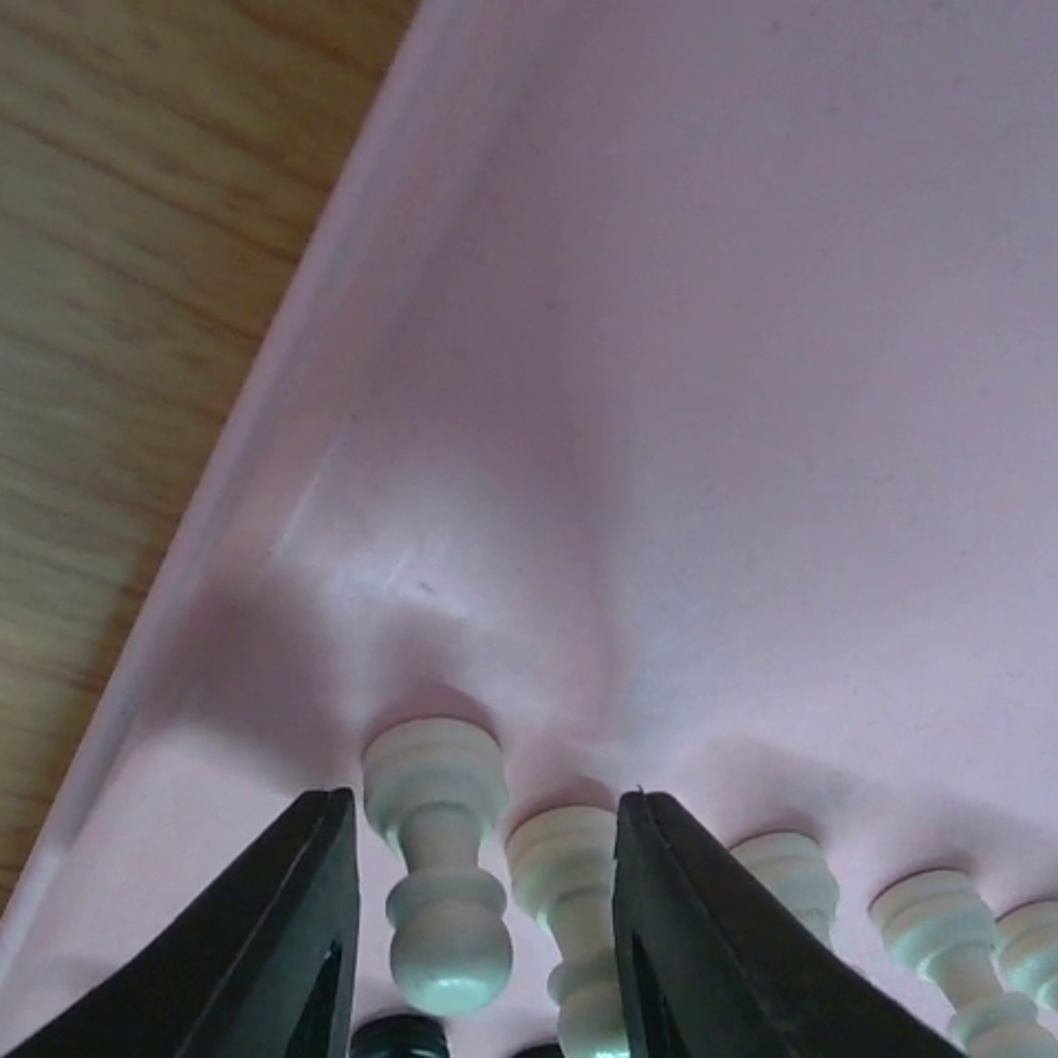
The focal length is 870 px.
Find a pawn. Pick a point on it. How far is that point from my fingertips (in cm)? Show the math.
Where the fingertips would meet: at (489, 844), depth ≈ 9.5 cm
Pawn: at (435, 787), depth ≈ 9.0 cm
Ahead = object depth - fingertip depth = 9.0 - 9.5 = -0.5 cm
Right of the fingertips ≈ -0.6 cm
Down from the fingertips ≈ -0.8 cm
Distance = √(ahead² + right² + down²) = √((-0.5)² + (-0.6)² + (-0.8)²) = 1.1 cm
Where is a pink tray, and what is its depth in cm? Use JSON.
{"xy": [719, 397], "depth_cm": 7.9}
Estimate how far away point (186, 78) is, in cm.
6.1
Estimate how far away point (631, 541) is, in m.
0.086
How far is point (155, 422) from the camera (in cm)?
7.6
